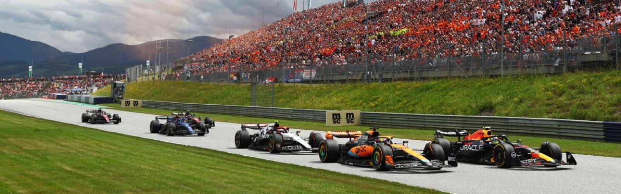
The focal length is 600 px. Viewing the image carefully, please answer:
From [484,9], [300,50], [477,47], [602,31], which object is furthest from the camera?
[300,50]

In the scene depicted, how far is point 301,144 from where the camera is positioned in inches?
675

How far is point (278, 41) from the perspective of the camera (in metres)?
64.0

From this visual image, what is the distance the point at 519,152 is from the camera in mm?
13266

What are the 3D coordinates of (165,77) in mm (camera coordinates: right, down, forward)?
(-18913, -2506, 78375)

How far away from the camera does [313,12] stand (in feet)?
251

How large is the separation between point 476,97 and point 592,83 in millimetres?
5935

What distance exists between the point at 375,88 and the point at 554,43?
13352 mm

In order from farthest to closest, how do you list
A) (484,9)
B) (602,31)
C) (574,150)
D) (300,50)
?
1. (300,50)
2. (484,9)
3. (602,31)
4. (574,150)

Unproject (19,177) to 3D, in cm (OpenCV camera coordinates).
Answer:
(-469, 130, 968)

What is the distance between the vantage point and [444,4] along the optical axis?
46562mm

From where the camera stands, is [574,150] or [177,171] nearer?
[177,171]

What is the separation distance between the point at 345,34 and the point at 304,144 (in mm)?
36452

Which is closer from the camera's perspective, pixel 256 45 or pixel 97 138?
pixel 97 138

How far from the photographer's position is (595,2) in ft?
108

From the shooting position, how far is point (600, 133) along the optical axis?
20.0 metres

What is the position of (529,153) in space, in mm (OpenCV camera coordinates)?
(4790, 1237, 13156)

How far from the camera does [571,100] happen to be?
26094mm

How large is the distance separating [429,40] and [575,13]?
954cm

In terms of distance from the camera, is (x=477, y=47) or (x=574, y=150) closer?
(x=574, y=150)

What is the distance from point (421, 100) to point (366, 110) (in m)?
3.75

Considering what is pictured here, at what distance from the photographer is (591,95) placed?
2562 cm

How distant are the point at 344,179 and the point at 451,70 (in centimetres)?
2481
